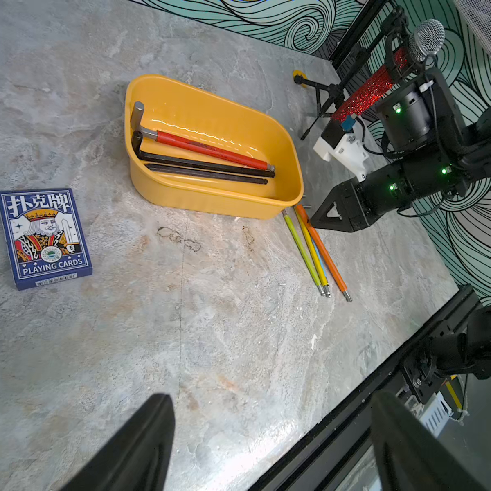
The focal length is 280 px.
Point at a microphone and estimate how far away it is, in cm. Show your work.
Position in the image: (425, 41)
Edges: (414, 31), (438, 50)
Apparent size = sqrt((438 - 414)**2 + (50 - 31)**2) = 31 px
Real size ~ 4.7 cm
Distance = focal length * real size / apparent size = 280 * 4.7 / 31 = 42.5 cm
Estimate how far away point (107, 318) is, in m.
0.280
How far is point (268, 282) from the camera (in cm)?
39.5
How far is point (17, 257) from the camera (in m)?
0.249
